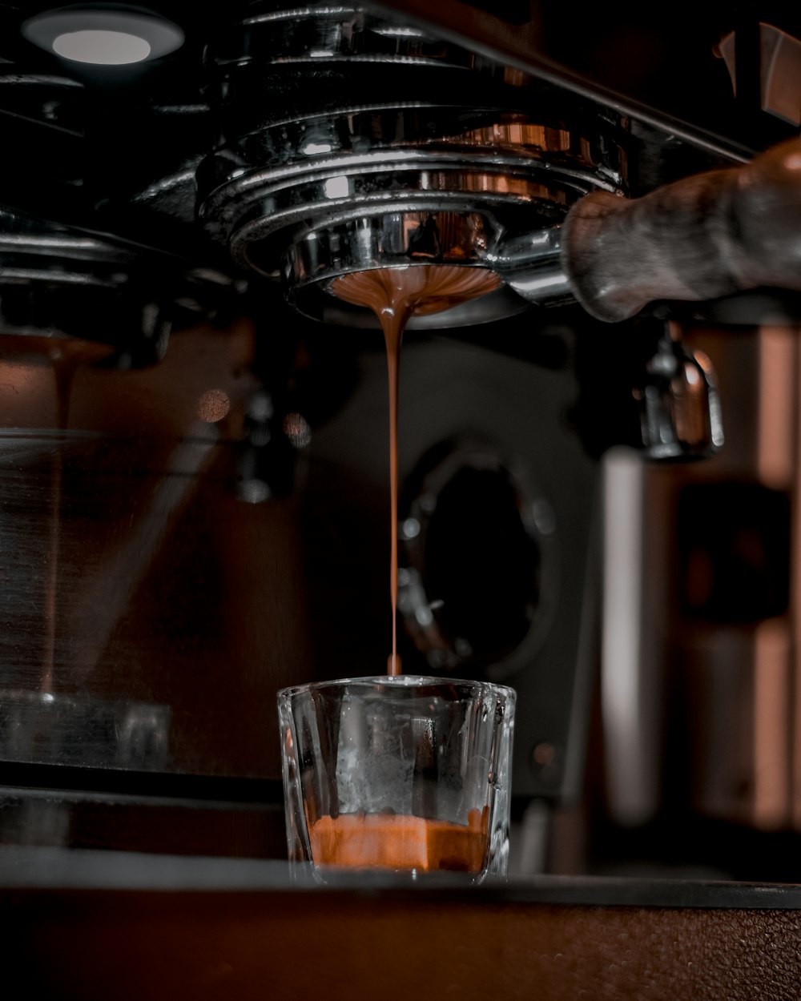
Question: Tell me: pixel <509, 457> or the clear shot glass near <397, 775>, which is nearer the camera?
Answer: The clear shot glass near <397, 775>.

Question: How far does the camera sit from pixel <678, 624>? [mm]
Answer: Approximately 590 mm.

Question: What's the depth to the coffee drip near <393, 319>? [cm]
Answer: Approximately 45.7 cm.

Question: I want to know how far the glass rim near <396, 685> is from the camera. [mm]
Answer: Approximately 419 mm.

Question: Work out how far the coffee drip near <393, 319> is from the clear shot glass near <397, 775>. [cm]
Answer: Approximately 11.1 cm.

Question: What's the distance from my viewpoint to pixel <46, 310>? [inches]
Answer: Approximately 17.1 in.

